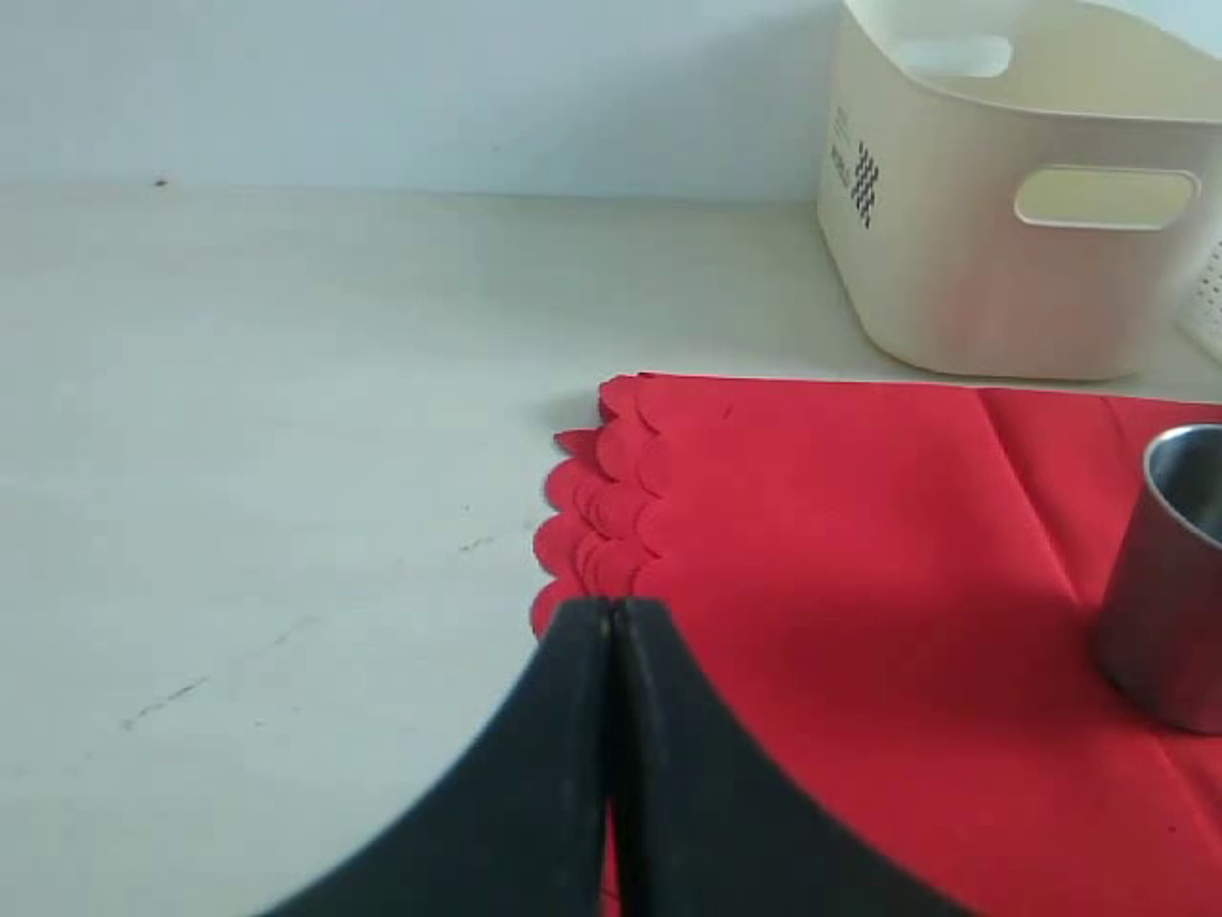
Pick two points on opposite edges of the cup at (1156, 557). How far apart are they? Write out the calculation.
Real size ≈ 9.2 cm
Opposite edges: (1156, 436), (1156, 719)
Apparent size = 719 − 436 = 283 px
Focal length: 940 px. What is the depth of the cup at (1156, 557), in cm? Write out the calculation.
Distance from the camera = focal length × real size / apparent size = 940 × 9.2 / 283 = 30.6 cm
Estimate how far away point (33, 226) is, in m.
0.597
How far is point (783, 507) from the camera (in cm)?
38.7
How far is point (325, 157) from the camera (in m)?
0.644
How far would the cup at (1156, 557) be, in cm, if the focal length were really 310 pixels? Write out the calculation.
Distance from the camera = focal length × real size / apparent size = 310 × 9.2 / 283 = 10.1 cm
